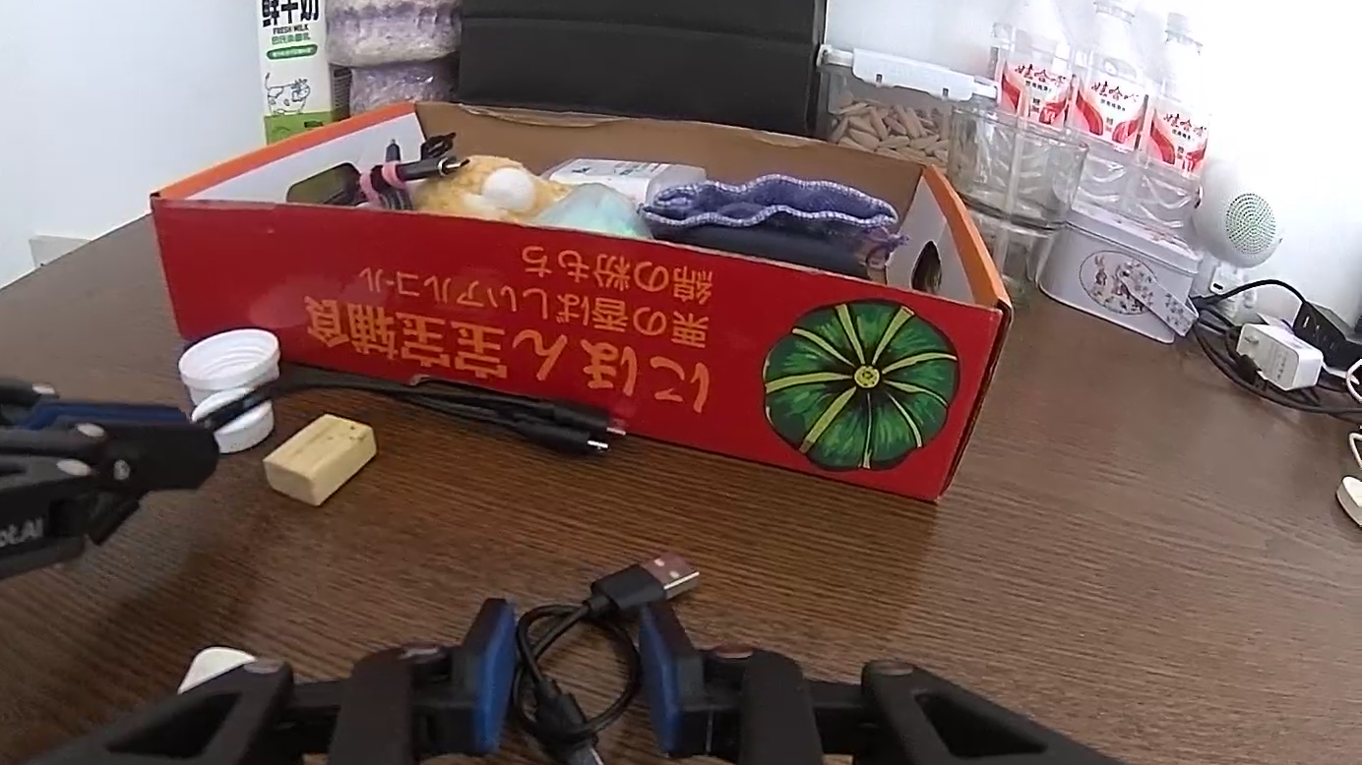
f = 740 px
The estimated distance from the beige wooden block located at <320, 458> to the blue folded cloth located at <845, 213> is 191 mm.
